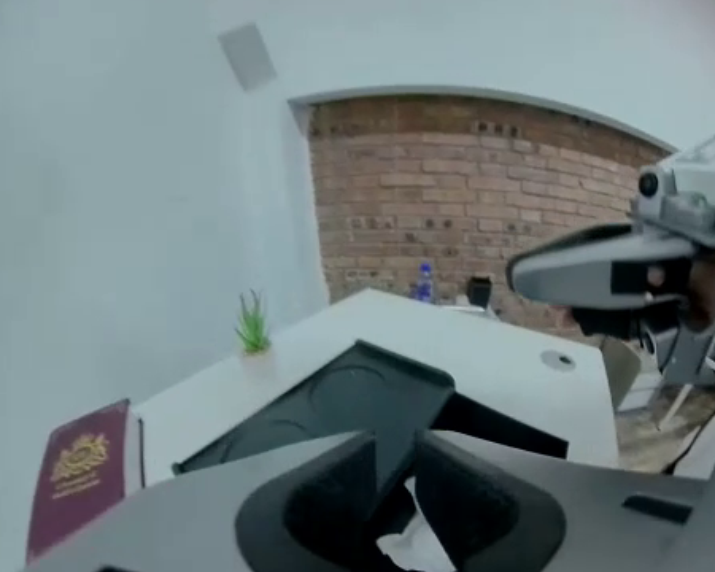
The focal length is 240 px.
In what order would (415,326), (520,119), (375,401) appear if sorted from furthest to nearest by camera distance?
1. (520,119)
2. (415,326)
3. (375,401)

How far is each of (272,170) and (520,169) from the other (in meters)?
1.12

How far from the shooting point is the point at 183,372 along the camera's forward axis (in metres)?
0.65

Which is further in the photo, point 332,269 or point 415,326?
point 332,269

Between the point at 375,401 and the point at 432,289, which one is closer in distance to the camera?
the point at 375,401

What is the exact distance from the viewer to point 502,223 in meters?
1.06

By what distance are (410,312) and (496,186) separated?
861 millimetres

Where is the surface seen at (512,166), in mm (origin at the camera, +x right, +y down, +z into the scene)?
(716, -603, 962)

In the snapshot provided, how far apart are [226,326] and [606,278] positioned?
1.00 meters

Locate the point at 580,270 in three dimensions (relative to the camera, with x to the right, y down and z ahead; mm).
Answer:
(115, -12, 94)

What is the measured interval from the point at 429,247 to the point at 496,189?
1.434 feet

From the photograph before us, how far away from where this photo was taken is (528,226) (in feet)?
3.40

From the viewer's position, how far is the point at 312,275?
1227mm

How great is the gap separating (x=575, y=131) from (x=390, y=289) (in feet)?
4.29

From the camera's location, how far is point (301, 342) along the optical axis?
51.5 centimetres

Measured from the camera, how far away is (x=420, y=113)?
0.97 m

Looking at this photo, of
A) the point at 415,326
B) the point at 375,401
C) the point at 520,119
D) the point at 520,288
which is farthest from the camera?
the point at 520,119

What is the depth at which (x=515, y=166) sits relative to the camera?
0.96m

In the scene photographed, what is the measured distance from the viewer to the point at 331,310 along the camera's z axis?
661 millimetres

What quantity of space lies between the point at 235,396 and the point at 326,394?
210 mm

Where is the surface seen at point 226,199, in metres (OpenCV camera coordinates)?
(-0.497, -0.331, 0.865)

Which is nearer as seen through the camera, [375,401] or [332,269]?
[375,401]

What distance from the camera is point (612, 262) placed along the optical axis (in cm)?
8.0
